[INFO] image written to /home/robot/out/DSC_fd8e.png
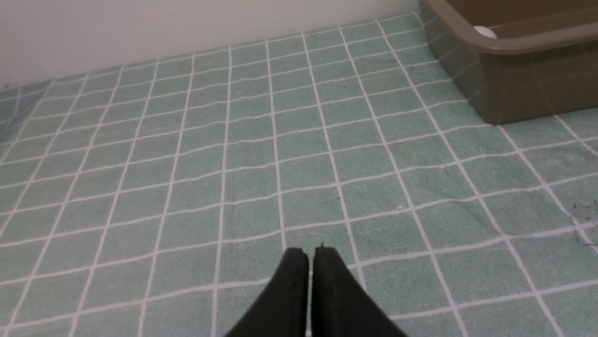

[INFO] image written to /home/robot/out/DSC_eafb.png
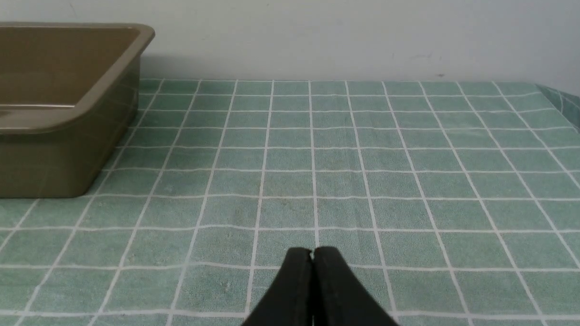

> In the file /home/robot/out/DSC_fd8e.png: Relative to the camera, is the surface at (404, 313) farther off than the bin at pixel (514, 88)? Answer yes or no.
no
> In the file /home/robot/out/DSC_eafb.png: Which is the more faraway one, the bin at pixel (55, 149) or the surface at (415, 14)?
the surface at (415, 14)
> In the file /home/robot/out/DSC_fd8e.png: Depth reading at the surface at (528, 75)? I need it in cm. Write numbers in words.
thirty-one centimetres
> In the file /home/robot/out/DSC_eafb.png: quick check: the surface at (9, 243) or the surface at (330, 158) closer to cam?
the surface at (9, 243)
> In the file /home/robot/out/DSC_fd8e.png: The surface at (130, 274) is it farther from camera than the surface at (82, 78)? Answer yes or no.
no
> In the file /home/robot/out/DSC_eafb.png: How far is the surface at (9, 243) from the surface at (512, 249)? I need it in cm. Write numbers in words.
forty centimetres
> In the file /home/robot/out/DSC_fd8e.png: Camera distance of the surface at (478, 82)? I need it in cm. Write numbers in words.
thirty-three centimetres
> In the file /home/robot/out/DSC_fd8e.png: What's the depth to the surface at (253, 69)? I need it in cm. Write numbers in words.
fifty centimetres
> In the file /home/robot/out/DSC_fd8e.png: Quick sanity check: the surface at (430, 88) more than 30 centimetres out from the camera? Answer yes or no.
yes
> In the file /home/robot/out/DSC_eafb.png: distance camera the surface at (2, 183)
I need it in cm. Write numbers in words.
thirty-eight centimetres
